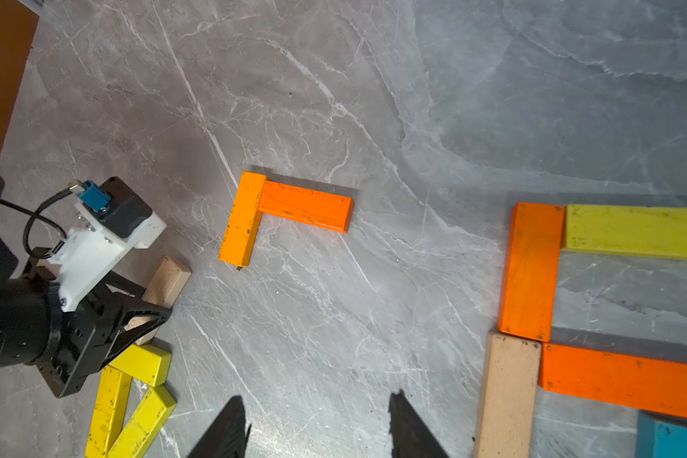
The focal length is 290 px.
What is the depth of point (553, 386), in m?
0.189
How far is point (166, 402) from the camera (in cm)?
29.0
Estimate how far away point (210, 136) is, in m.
0.332
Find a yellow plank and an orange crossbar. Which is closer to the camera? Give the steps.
Yellow plank: at (648, 236), depth ≈ 18.6 cm
Orange crossbar: at (306, 206), depth ≈ 26.7 cm
Compare the depths: 18.6 < 26.7
Closer: yellow plank
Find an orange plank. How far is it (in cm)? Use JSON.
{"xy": [597, 372], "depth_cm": 18.3}
